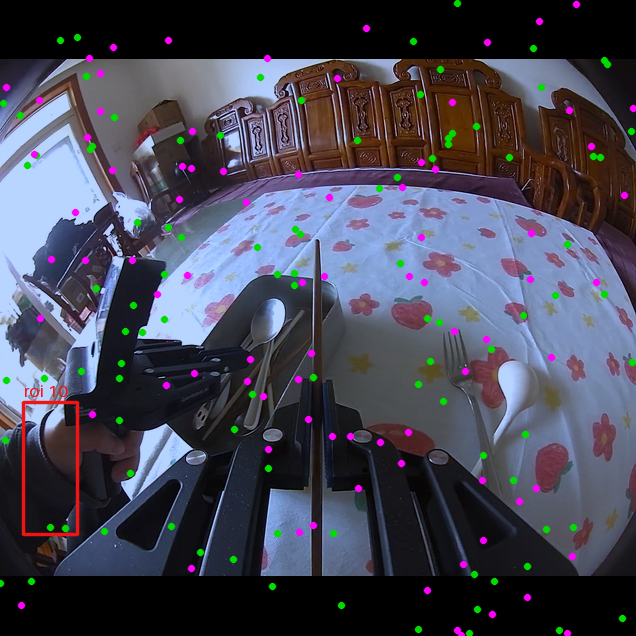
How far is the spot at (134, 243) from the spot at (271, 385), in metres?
about 1.772 metres
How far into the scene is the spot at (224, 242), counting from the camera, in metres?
about 0.532 metres
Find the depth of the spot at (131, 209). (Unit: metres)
about 1.314 metres
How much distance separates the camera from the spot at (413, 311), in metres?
about 0.272 metres
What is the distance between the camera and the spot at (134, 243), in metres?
about 1.315 metres
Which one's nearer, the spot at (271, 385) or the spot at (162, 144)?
the spot at (271, 385)
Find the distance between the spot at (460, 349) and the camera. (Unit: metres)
about 0.225 metres
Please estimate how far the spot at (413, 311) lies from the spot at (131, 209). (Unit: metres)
about 2.056 metres
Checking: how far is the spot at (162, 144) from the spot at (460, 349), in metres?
about 2.144 metres
